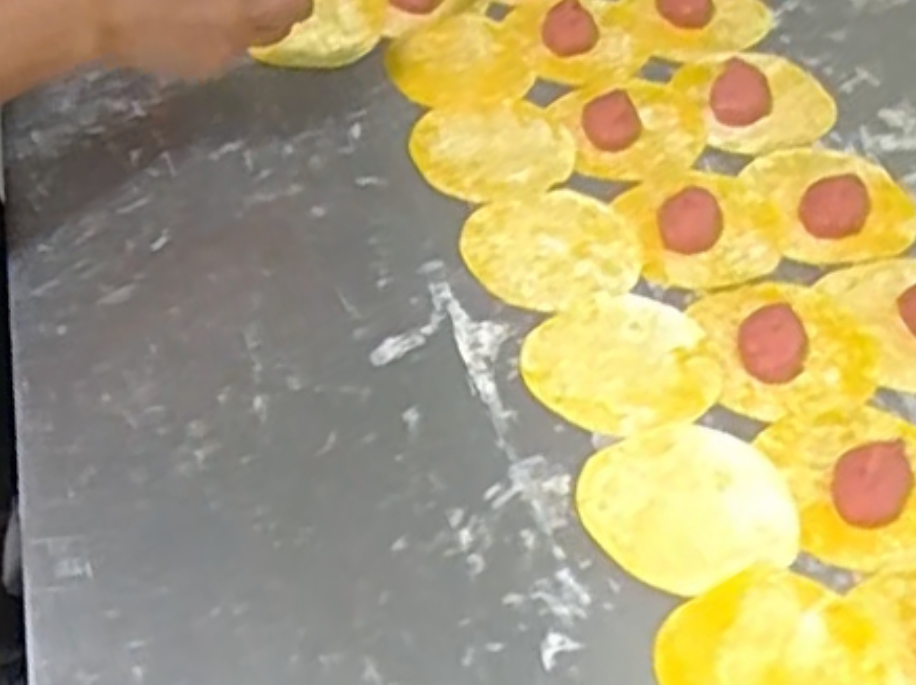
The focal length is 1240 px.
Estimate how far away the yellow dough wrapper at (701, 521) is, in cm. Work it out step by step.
Endpoints: (577, 511), (798, 511)
Real size ≈ 9.9 cm
Size in pixels = 798 - 577 = 221 px
Depth = focal length · real size / size in pixels = 1240 · 9.9 / 221 = 55.5 cm
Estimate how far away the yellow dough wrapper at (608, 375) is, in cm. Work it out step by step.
Endpoints: (519, 365), (720, 367)
Real size ≈ 9.8 cm
Size in pixels = √((720 - 519)² + (367 - 365)²) = 201 px
Depth = focal length · real size / size in pixels = 1240 · 9.8 / 201 = 60.5 cm
